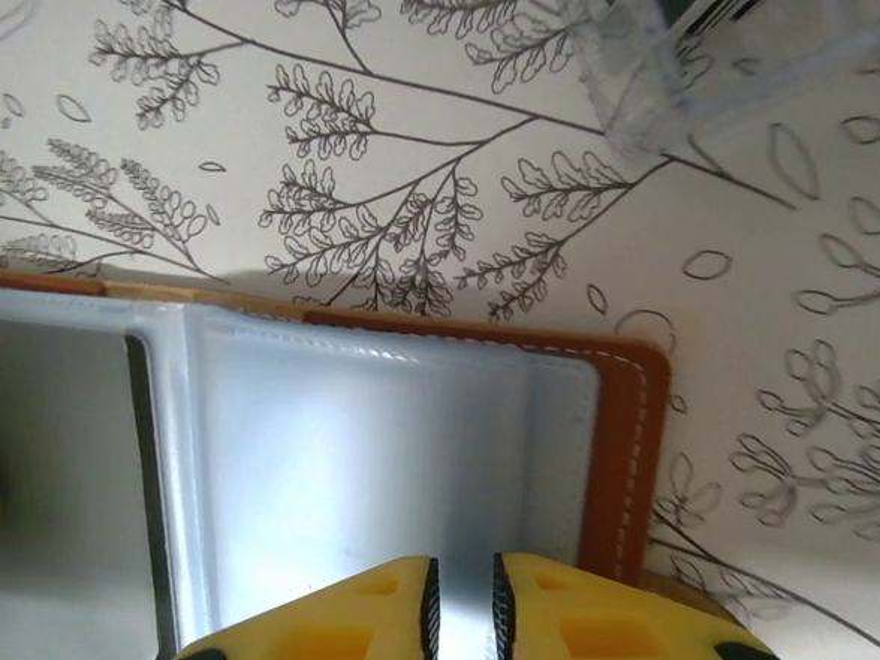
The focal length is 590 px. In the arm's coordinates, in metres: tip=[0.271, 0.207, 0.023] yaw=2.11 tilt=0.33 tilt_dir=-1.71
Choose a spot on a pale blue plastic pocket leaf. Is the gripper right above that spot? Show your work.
Pale blue plastic pocket leaf: pixel (380, 449)
Going straight down, the gripper lands at: (475, 559)
Gap right in the picture: about -0.015 m
Gap up in the picture: about 0.020 m
Picture right, in the arm's axes = (cos(yaw), sin(yaw)) = (cos(2.11), sin(2.11)) = (-0.513, 0.858)
Picture up, in the arm's axes = (-sin(yaw), cos(yaw)) = (-0.858, -0.513)
Move = gap right * picture right + gap up * picture up = -0.015 * (-0.513, 0.858) + 0.020 * (-0.858, -0.513) = (-0.009, -0.023) m
Goal = tip + move = (0.271, 0.207) + (-0.009, -0.023) = (0.262, 0.184) m
Length of the move = sqrt((-0.009)^2 + (-0.023)^2) = 0.025 m
Lined up (within 0.02 m)? 0.025 >= 0.02, so no
